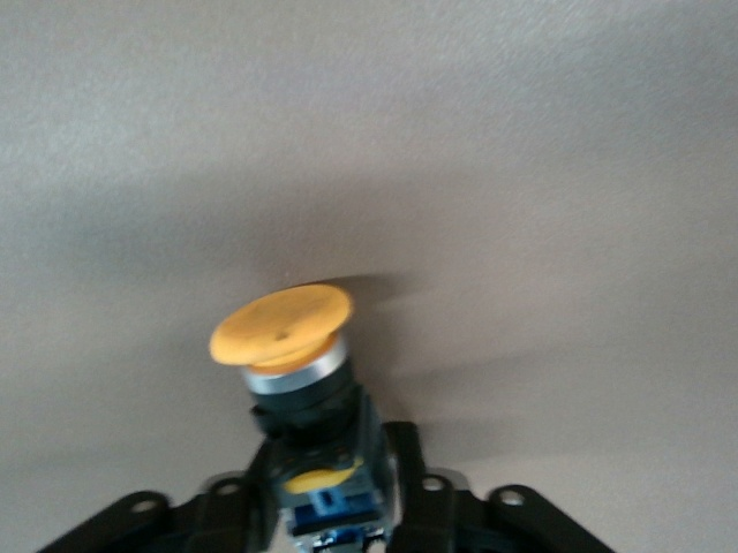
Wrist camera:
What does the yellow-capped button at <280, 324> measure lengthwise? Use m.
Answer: Approximately 0.039 meters.
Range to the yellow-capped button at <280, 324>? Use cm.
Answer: I'd say 11.4 centimeters.
